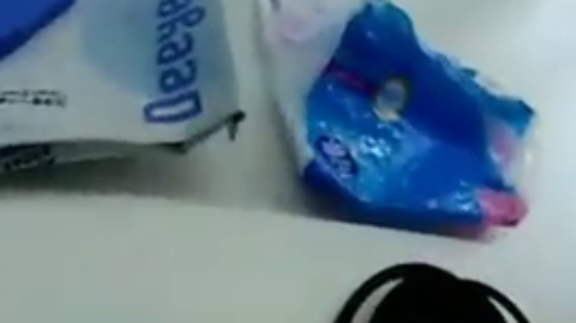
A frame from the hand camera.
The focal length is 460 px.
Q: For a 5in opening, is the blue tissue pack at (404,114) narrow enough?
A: yes
